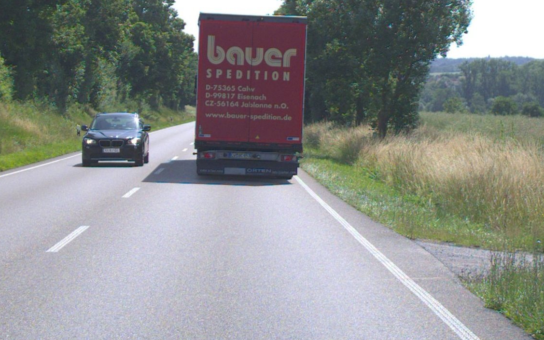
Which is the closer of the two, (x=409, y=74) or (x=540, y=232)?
(x=540, y=232)

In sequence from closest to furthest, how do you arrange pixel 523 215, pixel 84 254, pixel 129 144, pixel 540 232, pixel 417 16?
pixel 84 254 < pixel 540 232 < pixel 523 215 < pixel 129 144 < pixel 417 16

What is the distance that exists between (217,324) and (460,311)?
2172mm

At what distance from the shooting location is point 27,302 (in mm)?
13196

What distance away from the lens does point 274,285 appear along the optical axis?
14862 mm

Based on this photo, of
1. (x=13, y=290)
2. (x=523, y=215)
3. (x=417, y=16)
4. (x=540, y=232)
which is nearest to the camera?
(x=13, y=290)

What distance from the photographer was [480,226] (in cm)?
2404

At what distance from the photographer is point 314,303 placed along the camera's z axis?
533 inches

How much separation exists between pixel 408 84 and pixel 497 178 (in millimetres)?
33933

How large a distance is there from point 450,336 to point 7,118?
177 feet

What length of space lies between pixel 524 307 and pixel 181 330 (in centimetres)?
273

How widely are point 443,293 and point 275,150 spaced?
27229mm

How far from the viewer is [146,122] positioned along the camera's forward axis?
5051 cm

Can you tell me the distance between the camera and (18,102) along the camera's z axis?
74.0 m

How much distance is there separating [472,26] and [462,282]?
45.3 meters

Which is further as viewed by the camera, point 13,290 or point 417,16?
point 417,16

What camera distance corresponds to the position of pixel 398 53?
196ft

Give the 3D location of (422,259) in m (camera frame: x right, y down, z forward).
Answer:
(1.64, 0.97, 18.14)

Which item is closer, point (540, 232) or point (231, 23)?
point (540, 232)

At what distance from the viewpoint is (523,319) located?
1253cm

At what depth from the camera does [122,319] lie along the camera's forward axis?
1228 centimetres

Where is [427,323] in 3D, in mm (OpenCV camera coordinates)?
(1161, 1139, 12405)

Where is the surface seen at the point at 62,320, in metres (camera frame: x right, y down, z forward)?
(-1.53, 1.10, 12.14)
